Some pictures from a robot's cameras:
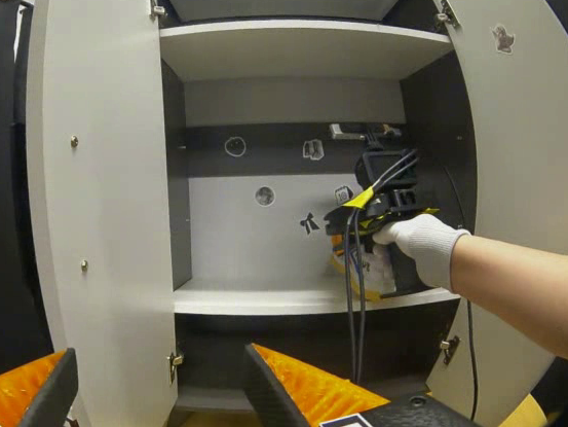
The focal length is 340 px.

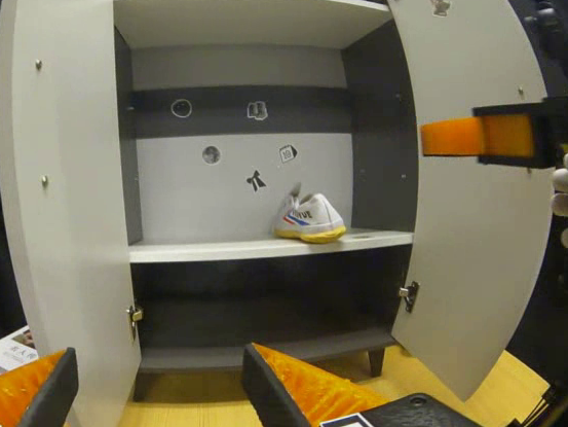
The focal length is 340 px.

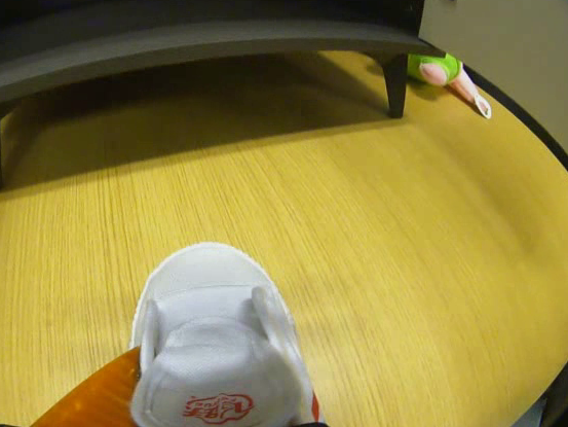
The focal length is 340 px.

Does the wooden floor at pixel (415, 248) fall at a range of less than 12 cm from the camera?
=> No
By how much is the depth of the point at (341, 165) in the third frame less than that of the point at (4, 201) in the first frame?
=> 37.6 cm
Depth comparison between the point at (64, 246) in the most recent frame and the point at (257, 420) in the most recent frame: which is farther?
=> The point at (64, 246) in the most recent frame
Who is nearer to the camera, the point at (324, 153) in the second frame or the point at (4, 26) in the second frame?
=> The point at (4, 26) in the second frame
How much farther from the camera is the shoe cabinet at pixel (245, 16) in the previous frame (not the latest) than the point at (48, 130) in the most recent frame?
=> 20.5 cm
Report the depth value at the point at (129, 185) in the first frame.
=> About 27.8 cm
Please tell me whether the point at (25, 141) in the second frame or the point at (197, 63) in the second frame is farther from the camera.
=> The point at (197, 63) in the second frame
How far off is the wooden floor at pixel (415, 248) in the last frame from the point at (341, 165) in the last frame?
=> About 11.0 cm
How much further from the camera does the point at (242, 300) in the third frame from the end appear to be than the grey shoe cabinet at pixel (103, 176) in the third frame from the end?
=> About 24.5 cm
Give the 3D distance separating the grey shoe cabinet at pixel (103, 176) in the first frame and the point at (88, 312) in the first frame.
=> About 12.1 cm
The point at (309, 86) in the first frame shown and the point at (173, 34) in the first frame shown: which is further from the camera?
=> The point at (309, 86) in the first frame shown
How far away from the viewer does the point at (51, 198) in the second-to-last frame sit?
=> About 18.8 cm
